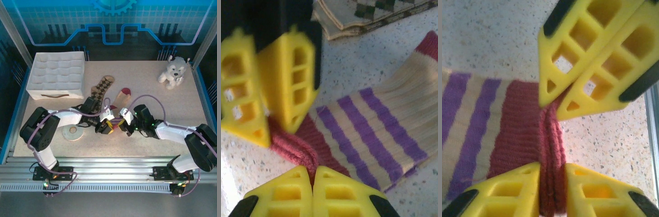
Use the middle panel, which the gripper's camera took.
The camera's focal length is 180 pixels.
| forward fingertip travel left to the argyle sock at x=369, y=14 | 0.162 meters |
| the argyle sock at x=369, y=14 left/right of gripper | Right |
